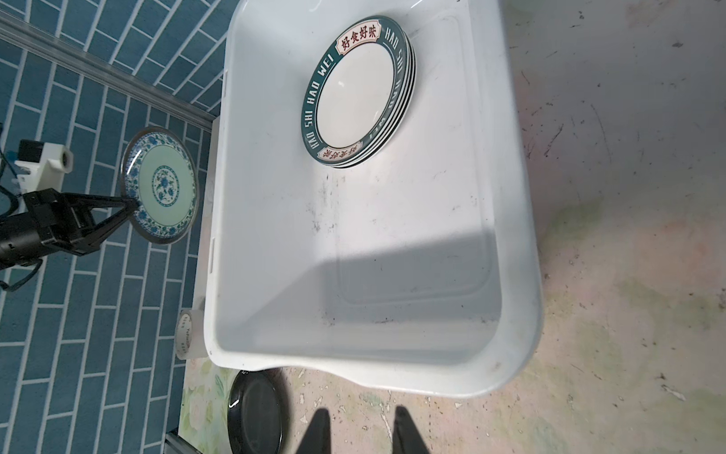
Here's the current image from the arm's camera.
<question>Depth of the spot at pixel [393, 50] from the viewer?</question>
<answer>37.8 centimeters</answer>
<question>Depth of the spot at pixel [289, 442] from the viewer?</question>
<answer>40.2 centimeters</answer>
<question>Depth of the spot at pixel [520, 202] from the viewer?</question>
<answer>14.3 centimeters</answer>
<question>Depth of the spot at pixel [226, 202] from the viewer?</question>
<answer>34.5 centimeters</answer>
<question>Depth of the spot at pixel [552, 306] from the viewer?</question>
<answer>24.9 centimeters</answer>
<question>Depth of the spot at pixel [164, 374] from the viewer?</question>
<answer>66.5 centimeters</answer>
